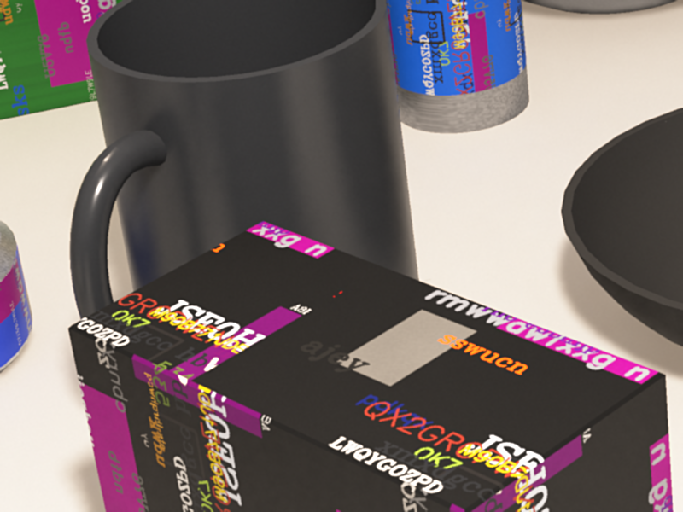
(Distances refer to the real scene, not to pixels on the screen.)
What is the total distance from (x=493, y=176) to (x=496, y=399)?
279mm

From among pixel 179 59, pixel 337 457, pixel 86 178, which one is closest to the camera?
pixel 337 457

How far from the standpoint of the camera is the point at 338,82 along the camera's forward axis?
575 millimetres

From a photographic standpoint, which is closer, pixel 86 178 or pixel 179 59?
pixel 86 178

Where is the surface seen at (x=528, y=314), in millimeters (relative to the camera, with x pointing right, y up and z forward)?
(57, -18, 650)

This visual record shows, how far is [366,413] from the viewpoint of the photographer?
1.523 feet

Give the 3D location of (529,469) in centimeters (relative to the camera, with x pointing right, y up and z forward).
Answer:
(3.8, -4.4, 43.9)

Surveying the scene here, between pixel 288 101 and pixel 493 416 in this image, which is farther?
pixel 288 101

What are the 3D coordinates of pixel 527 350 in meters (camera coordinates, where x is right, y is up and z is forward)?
(0.041, -0.021, 0.479)

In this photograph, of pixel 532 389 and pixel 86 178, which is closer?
pixel 532 389

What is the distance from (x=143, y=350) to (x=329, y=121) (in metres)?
0.106

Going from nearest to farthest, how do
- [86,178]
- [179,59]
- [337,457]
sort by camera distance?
[337,457], [86,178], [179,59]

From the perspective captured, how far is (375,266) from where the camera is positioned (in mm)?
522

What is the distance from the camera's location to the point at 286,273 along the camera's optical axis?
52.4 cm

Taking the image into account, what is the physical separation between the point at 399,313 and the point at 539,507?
73 mm

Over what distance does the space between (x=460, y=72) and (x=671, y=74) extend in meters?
0.086

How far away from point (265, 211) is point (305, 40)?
3.16 inches

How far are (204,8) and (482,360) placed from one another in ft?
0.658

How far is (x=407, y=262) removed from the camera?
62.1 cm

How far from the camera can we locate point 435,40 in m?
0.752

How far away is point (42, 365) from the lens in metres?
0.658

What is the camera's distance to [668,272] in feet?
2.116

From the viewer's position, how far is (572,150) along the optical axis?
74.5 cm
